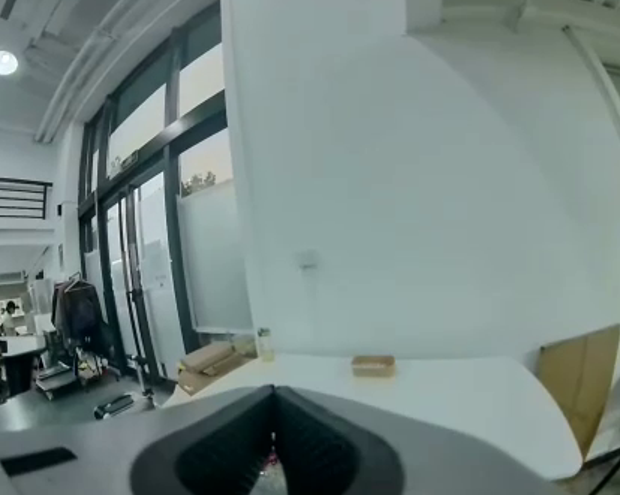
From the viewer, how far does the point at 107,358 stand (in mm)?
2168

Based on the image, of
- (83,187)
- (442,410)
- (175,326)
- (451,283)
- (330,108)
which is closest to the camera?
(442,410)

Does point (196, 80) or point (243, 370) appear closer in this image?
point (243, 370)

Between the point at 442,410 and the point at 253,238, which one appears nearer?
the point at 442,410

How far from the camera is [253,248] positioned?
50.02 inches

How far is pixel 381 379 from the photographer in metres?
0.780

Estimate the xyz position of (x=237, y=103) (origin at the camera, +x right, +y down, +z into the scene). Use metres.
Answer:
(-0.466, -0.998, 1.373)

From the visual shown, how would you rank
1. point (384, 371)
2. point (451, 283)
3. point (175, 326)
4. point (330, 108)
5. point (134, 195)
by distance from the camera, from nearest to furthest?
point (384, 371) < point (451, 283) < point (330, 108) < point (175, 326) < point (134, 195)

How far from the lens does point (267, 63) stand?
1324 millimetres

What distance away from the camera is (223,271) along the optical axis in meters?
1.804

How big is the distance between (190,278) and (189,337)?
57.1 centimetres

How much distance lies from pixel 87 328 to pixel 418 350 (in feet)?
11.898

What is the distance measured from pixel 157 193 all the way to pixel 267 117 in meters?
1.688

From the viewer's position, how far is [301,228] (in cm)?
119.4

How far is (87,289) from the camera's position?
7.576 feet

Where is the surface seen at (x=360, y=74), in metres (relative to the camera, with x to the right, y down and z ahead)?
(0.305, -0.974, 1.124)

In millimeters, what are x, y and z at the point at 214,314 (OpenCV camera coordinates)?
(-838, 596, 1825)

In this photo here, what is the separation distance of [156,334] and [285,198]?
223.8 centimetres

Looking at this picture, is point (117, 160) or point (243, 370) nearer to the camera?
point (243, 370)

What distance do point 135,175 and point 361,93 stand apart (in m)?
2.683

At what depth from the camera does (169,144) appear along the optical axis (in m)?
1.998

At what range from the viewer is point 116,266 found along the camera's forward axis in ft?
8.052

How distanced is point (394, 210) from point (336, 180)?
0.323m
